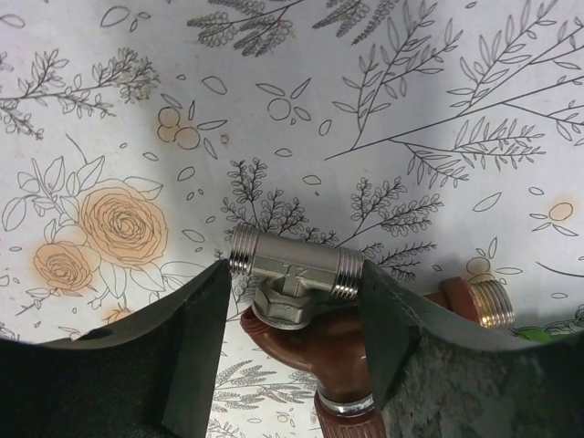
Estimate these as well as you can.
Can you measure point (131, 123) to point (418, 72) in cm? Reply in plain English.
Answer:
Roughly 10.5cm in a straight line.
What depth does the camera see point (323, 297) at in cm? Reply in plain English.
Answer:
It's about 15.5cm away.
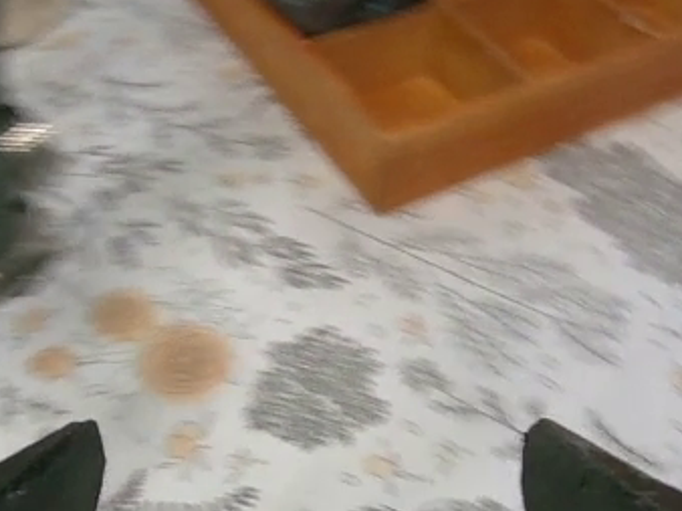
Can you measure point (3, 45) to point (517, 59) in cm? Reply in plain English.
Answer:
Roughly 31.4cm in a straight line.
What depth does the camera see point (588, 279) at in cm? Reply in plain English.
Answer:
It's about 37.4cm away.
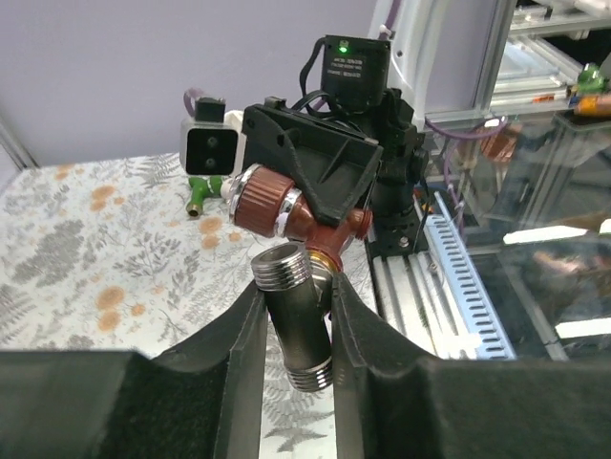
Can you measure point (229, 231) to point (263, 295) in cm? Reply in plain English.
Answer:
Roughly 48.9cm in a straight line.
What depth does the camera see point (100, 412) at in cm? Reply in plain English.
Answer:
It's about 3.1cm away.
